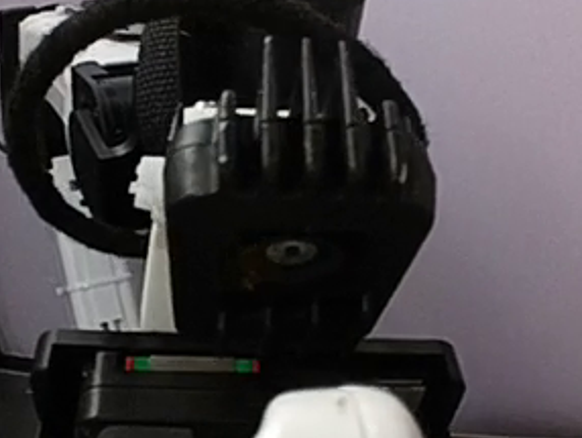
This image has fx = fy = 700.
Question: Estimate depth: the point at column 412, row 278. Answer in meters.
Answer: 0.663 m

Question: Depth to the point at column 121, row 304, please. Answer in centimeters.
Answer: 47.6 cm

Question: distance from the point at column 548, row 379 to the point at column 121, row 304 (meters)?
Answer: 0.467 m

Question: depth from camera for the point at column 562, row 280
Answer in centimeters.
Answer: 64.8 cm

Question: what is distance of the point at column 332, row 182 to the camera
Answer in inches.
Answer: 3.5 in

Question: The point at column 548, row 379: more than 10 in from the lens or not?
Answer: yes

